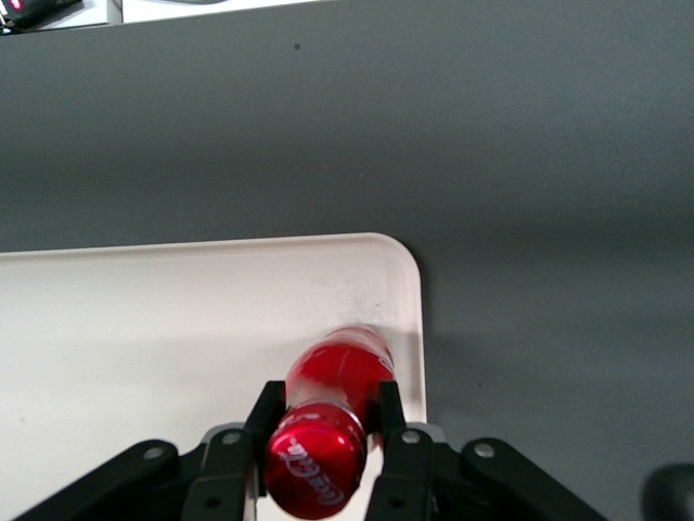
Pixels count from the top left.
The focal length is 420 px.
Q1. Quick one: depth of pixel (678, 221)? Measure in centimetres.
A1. Approx. 28.0 cm.

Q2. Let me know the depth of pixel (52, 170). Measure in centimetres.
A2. Approx. 33.2 cm.

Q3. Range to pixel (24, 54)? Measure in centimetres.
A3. Approx. 34.0 cm.

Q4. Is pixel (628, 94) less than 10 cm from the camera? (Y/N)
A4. N.

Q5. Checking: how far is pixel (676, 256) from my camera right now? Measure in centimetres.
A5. Approx. 27.9 cm.

